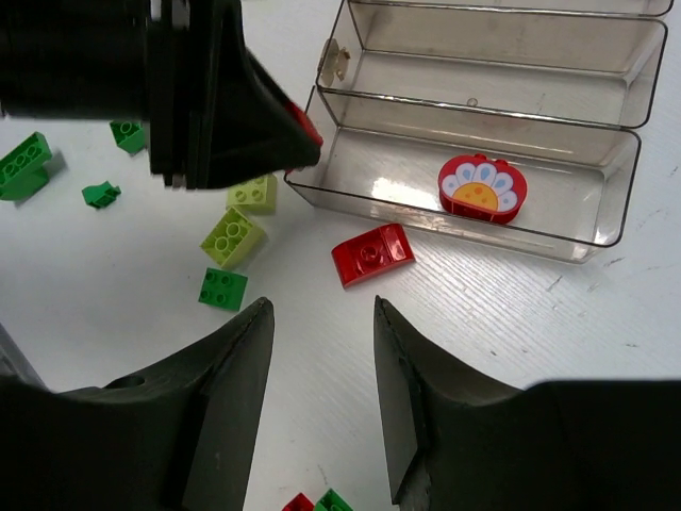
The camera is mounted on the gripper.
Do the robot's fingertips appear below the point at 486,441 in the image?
No
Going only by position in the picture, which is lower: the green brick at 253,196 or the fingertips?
The fingertips
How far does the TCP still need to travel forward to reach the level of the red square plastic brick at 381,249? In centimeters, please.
Approx. 14 cm
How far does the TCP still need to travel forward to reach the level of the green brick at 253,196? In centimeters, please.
Approx. 20 cm
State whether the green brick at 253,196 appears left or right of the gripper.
Left
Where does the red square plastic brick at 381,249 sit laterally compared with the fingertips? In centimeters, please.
4 cm to the right
